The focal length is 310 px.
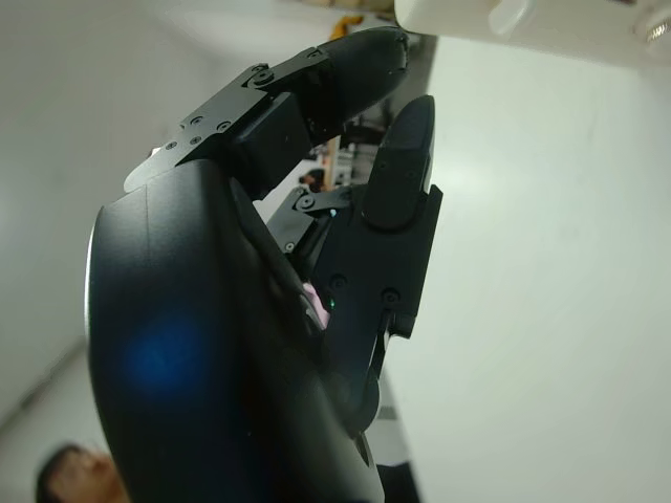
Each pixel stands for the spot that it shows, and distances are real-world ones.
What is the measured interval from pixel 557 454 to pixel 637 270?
16.4 centimetres

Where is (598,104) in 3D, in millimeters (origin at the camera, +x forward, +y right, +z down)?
(221, 196, -101)

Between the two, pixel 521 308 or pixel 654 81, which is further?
pixel 521 308

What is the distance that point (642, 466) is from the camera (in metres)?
0.176

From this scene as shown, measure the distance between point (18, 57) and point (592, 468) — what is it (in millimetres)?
3311

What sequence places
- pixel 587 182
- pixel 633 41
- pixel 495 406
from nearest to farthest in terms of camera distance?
pixel 633 41 → pixel 587 182 → pixel 495 406

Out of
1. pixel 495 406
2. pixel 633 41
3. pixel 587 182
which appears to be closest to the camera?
pixel 633 41

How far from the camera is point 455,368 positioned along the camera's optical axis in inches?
16.85

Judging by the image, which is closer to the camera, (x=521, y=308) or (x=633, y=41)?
(x=633, y=41)

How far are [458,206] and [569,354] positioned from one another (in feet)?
0.788

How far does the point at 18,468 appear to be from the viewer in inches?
94.41

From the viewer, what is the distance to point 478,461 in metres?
0.362

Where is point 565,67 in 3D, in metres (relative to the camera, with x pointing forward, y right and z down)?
(0.252, 0.196, -0.145)

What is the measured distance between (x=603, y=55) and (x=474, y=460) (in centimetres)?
41.8

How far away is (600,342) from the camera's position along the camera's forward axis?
21.4 centimetres

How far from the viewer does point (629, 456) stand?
186 mm

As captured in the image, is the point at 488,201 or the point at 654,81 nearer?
the point at 654,81

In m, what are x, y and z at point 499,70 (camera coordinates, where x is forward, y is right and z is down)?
(0.351, 0.195, -0.196)

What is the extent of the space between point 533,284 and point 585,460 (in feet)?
0.448

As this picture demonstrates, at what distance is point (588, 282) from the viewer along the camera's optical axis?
0.225m

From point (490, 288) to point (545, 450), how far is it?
0.155m

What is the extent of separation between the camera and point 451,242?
1.484ft

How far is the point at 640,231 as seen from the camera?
0.188m
